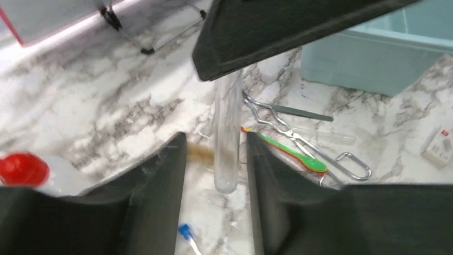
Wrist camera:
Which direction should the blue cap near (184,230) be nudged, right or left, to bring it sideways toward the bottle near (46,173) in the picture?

left

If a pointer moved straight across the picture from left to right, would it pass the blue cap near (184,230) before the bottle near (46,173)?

no

